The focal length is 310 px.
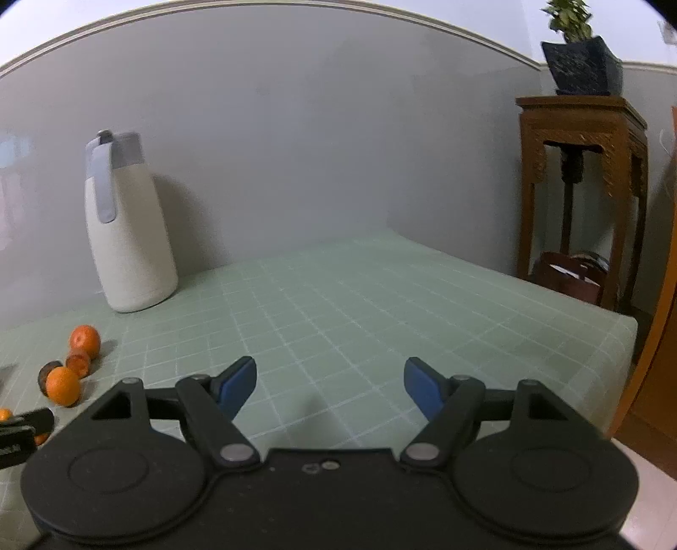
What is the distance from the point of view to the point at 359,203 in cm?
60.9

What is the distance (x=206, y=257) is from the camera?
52.3 cm

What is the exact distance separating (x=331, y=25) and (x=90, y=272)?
2.138ft

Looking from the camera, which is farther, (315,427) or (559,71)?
(559,71)

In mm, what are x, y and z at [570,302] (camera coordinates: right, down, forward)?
(272, 16, 282)

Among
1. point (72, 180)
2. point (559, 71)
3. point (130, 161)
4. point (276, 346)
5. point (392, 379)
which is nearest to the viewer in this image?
point (392, 379)

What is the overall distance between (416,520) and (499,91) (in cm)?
97.7

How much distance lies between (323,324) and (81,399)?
0.855 ft

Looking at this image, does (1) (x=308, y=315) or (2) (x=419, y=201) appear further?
(2) (x=419, y=201)

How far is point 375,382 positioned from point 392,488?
0.598ft

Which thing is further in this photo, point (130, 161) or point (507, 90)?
point (507, 90)

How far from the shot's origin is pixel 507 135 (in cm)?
72.0

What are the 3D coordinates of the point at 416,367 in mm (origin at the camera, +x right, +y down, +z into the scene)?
(33, 31, 117)

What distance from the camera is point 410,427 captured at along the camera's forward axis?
0.179 meters

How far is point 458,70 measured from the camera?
0.597 metres

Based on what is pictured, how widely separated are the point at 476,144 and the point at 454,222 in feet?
0.722

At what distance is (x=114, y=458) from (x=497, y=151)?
3.078 feet

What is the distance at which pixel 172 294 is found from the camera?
437mm

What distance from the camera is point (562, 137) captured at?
0.488m

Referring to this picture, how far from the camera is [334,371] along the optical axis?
0.797ft

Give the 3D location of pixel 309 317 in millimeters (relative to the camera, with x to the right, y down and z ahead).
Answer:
(-24, 31, 334)

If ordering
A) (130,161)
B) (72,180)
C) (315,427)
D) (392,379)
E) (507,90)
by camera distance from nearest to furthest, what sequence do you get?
1. (315,427)
2. (392,379)
3. (130,161)
4. (72,180)
5. (507,90)

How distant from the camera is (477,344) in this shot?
0.248 metres
